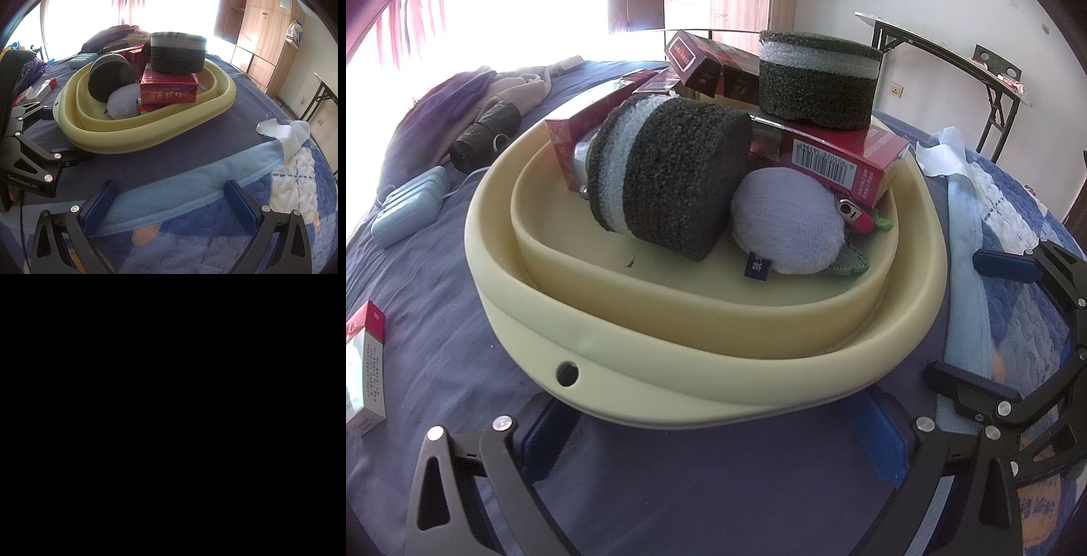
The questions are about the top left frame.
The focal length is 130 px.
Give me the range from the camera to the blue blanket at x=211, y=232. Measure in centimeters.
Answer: 8.1 cm
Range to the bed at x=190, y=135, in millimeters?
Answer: 147 mm
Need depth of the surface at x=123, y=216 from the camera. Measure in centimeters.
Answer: 8.8 cm
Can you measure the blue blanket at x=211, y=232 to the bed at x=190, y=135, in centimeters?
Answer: 10.2 cm
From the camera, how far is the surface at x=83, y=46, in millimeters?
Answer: 347 mm
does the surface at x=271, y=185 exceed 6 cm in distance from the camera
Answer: Yes
